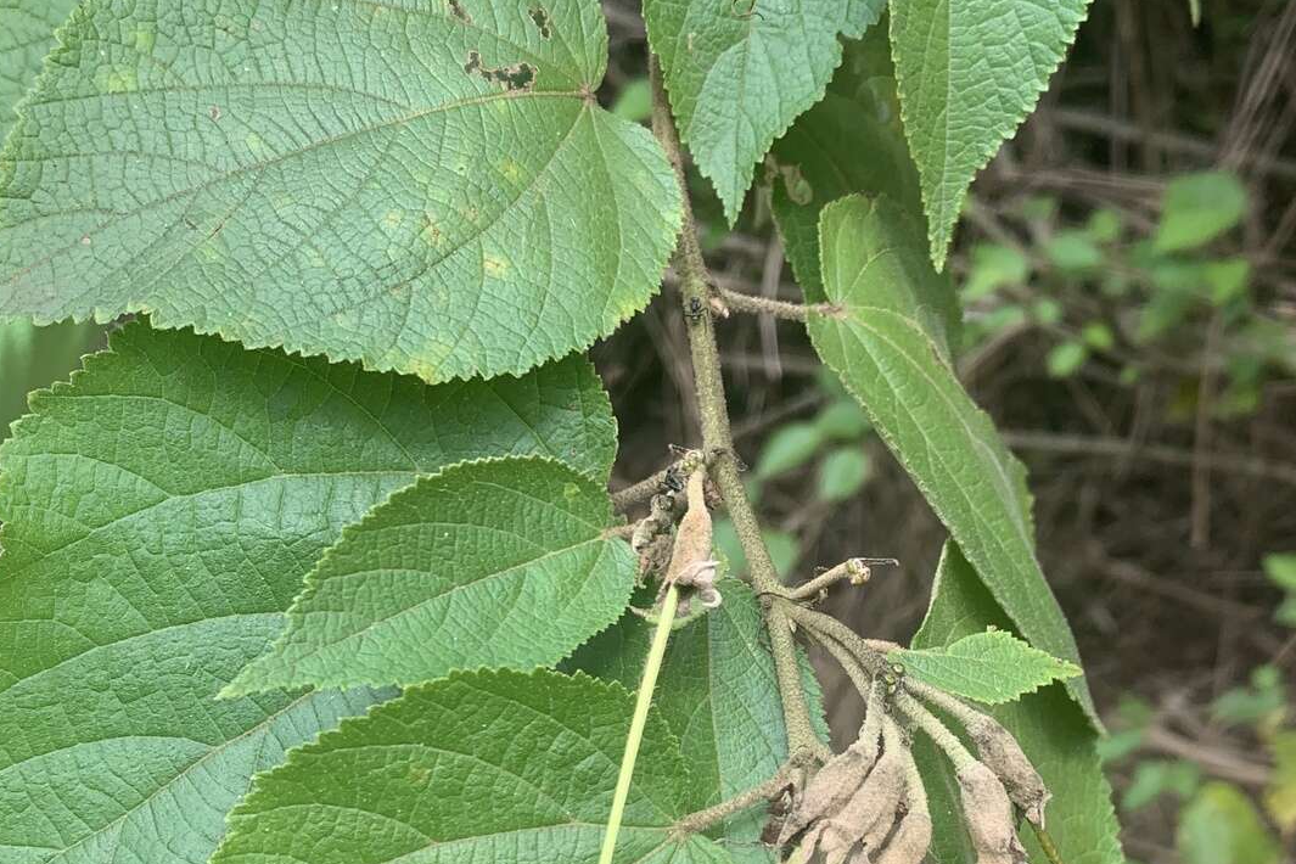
Question: how far is it the drooping leaf at x=332, y=138 to the spot at x=289, y=57
I need it in cm. Leave out the unit.
Answer: 1.6

Question: Determine whether the spot at x=124, y=72 is positioned at a distance of less than 71 cm from the camera. (Y/N)
Answer: Y.

Question: What's the depth to the drooping leaf at x=332, y=138, in cm? Leave out the unit.
Answer: 38.4

Question: Please determine how far apart the spot at x=744, y=842 and the spot at x=124, y=72 are. I need it in cm. Leave out the unit.
Answer: 16.0

Question: depth from camera for the spot at x=521, y=208
I need it in cm. Leave out the unit.
Answer: 40.0

Question: Work out how far the spot at x=744, y=842 is from the camera's viewpoint. I need it in cm. Leave out the unit.
Answer: 39.9

Question: I'd like the distance from the camera to the spot at x=289, y=57. I need it in cm. Leave out the unit.
Answer: 38.6

